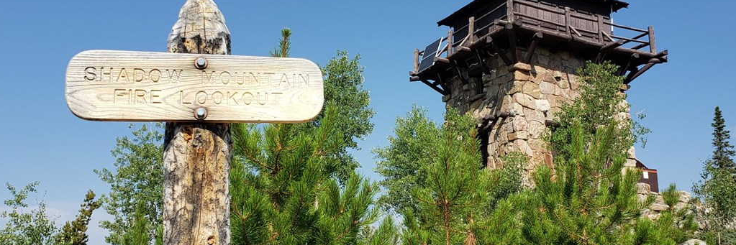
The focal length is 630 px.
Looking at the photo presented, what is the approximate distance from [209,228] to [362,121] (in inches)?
532

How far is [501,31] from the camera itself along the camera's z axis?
52.7ft

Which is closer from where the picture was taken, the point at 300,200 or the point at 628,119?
the point at 300,200

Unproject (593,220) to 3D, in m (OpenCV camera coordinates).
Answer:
(2.03, 0.89, 5.65)

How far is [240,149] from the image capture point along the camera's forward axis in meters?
4.35

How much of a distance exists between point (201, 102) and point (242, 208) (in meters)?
1.24

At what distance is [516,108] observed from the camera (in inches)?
650

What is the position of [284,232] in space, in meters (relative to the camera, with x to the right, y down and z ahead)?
(-0.57, 0.75, 4.35)

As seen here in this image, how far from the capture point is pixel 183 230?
3.11 metres

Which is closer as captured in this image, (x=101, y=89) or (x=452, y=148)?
(x=101, y=89)

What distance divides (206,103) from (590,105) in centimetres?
1352

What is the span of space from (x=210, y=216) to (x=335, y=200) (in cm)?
147

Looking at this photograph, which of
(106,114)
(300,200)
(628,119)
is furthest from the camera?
(628,119)

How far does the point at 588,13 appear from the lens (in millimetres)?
18428

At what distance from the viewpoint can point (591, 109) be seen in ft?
49.6

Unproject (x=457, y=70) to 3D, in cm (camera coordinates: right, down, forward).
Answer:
(275, -159, 1923)

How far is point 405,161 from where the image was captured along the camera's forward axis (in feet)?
56.5

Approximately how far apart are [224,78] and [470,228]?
2637mm

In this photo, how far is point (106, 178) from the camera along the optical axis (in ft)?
64.6

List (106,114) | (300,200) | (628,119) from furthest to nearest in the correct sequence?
(628,119), (300,200), (106,114)

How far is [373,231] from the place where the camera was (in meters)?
4.91

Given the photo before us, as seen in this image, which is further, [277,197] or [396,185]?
[396,185]

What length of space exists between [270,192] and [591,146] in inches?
119
